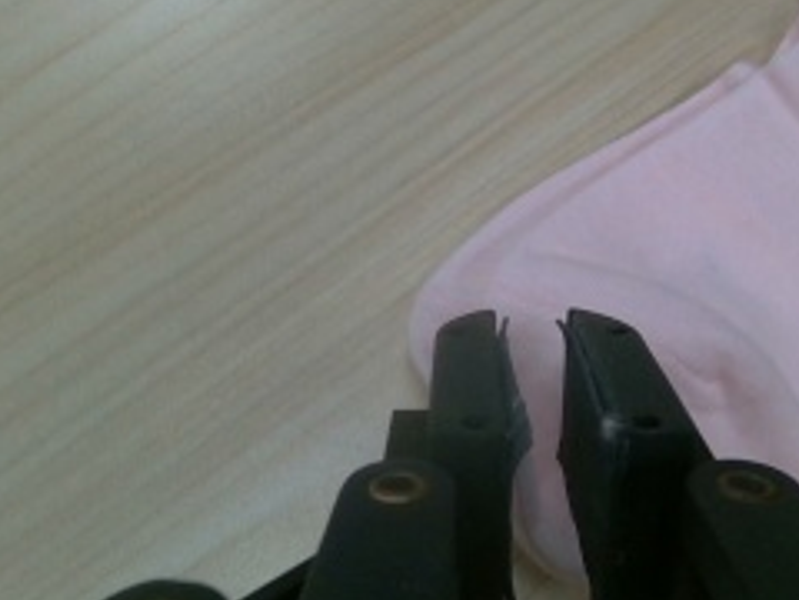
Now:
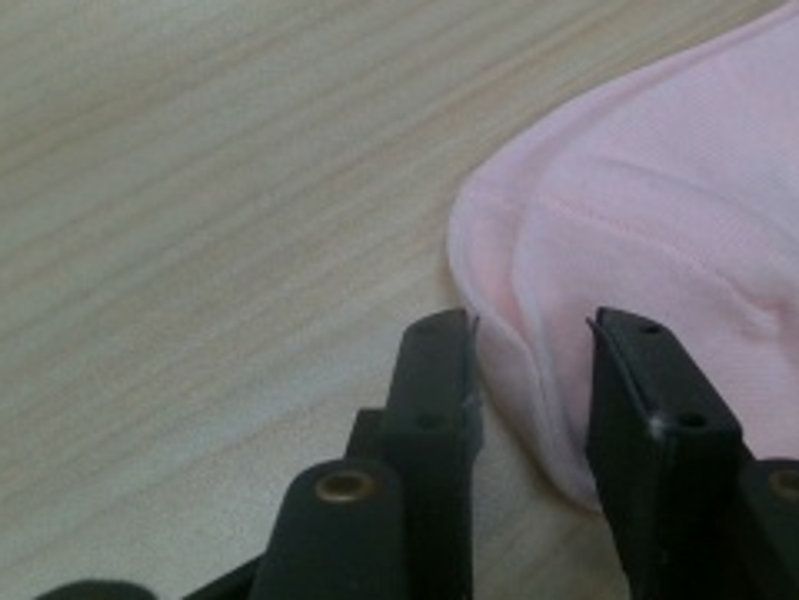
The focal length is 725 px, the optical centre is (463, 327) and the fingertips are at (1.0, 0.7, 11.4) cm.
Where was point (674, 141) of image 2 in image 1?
[608, 226]
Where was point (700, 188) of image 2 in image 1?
[639, 275]
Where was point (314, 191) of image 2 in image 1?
[280, 300]
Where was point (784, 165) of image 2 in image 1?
[717, 243]
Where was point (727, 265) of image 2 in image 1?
[670, 342]
